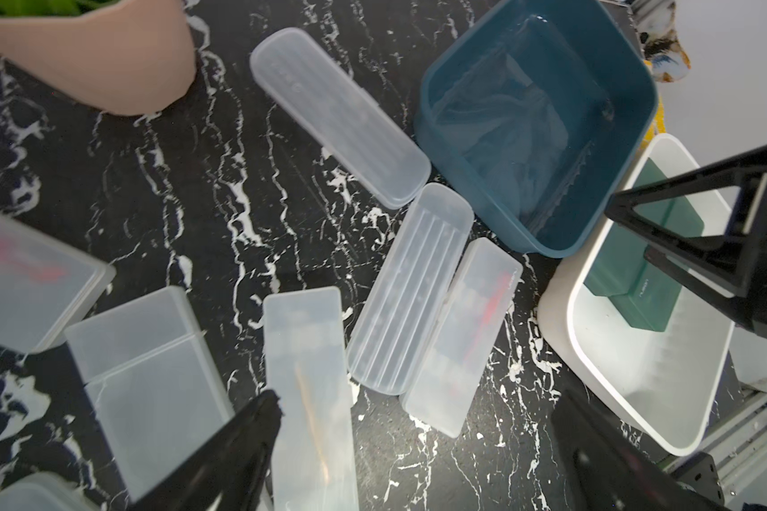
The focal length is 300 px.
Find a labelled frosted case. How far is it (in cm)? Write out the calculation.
Position in the image: (305, 81)
Edges: (317, 140), (365, 91)
Size in the image = sqrt((365 - 317)**2 + (140 - 91)**2) = 69 px
True size ~ 7.7 cm
Depth = focal length * true size / size in the image = 300 * 7.7 / 69 = 33.5 cm
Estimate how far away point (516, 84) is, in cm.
43.6
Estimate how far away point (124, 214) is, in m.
0.259
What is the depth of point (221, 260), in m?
0.279
